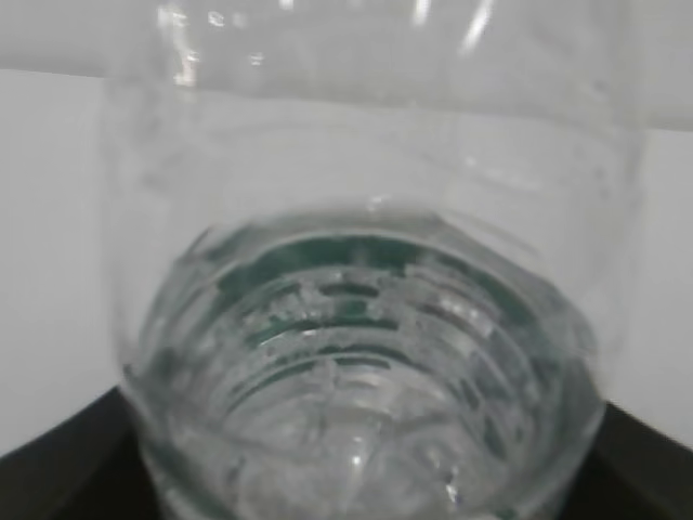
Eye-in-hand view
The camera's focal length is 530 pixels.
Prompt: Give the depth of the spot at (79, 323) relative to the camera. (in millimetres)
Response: Around 196 mm.

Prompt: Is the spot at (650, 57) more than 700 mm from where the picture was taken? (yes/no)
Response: No

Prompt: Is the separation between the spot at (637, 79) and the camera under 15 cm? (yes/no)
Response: No

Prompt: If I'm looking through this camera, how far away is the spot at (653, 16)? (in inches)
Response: 12.8 in from the camera.

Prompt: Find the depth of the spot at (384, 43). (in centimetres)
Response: Maybe 36.6 cm.

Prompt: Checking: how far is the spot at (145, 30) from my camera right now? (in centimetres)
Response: Roughly 38.8 cm.

